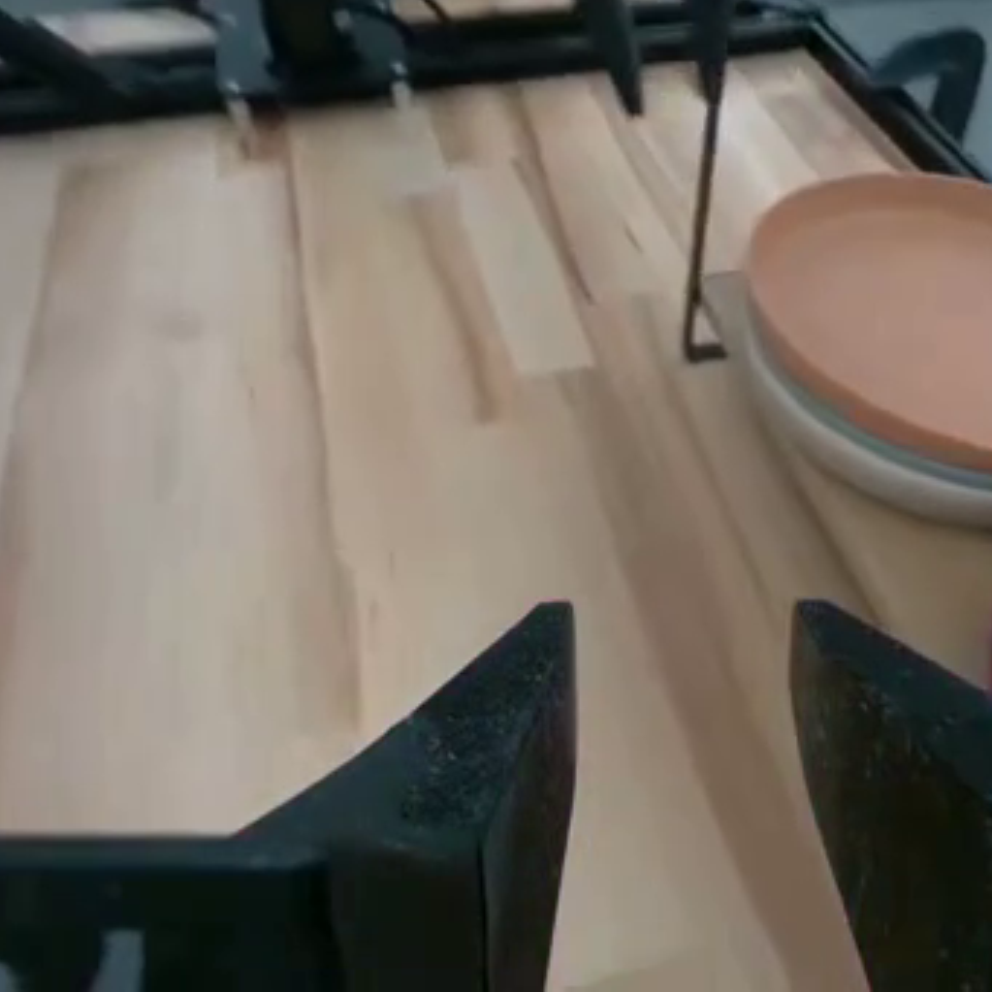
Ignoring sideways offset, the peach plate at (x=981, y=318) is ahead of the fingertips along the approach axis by 12.4 inches.
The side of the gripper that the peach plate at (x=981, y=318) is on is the right.
